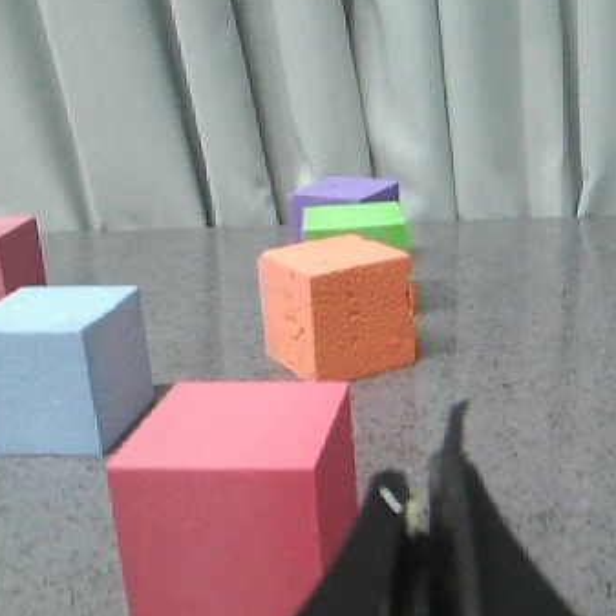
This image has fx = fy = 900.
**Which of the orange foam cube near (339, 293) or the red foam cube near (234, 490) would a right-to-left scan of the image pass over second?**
The red foam cube

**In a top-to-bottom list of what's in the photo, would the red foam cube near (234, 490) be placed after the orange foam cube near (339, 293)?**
Yes

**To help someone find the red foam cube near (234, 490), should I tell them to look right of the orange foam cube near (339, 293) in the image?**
No

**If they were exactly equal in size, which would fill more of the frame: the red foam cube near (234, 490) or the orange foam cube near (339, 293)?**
The red foam cube

